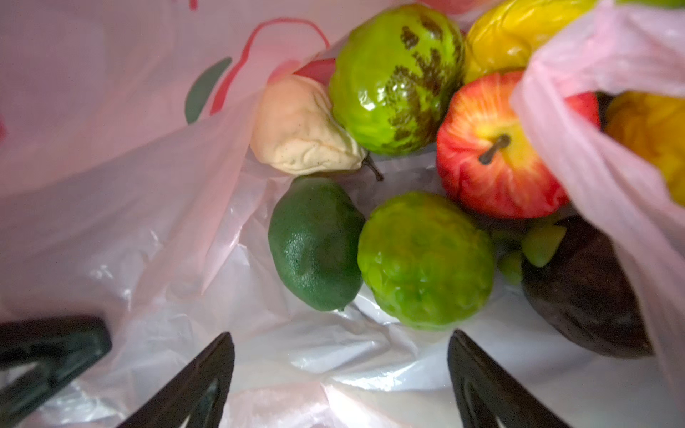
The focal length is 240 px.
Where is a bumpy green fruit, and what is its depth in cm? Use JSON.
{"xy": [426, 254], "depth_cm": 10.8}
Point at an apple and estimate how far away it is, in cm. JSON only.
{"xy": [496, 176], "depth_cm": 10.0}
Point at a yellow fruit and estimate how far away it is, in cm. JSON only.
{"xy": [514, 27], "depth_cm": 11.0}
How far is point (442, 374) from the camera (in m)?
0.159
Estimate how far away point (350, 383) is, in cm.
18.2
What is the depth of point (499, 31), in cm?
11.3
